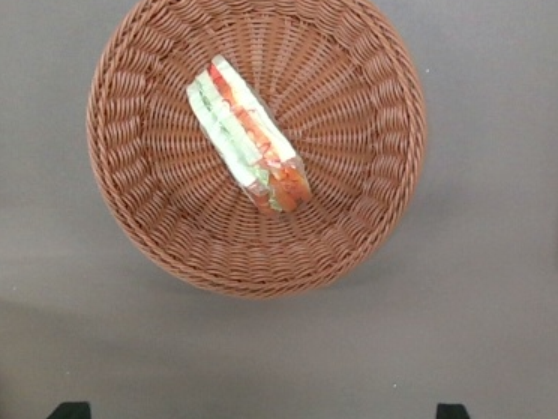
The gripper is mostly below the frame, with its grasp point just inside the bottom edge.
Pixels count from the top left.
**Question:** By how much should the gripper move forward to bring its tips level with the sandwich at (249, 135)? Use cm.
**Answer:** 30.6 cm

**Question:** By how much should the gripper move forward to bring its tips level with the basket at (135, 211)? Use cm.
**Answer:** 36.9 cm

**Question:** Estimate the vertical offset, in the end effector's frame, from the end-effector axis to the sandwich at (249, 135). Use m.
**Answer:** up by 0.072 m

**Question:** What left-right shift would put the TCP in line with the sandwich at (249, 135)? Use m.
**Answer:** left by 0.034 m

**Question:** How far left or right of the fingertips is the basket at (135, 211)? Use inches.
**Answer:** left by 5.7 in

